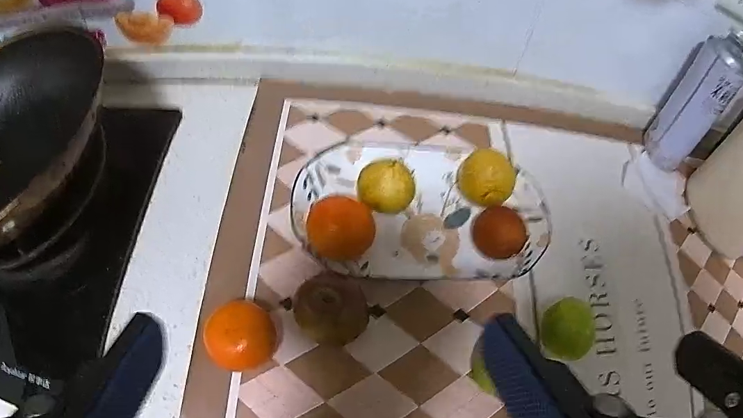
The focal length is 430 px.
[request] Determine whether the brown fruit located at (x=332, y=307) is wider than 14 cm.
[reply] no
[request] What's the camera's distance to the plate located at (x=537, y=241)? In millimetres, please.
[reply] Roughly 400 mm.
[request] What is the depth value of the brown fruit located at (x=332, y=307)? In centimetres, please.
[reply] Approximately 32.8 cm.
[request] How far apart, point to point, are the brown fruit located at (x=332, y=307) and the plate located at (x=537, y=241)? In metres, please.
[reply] Close to 0.231 m.
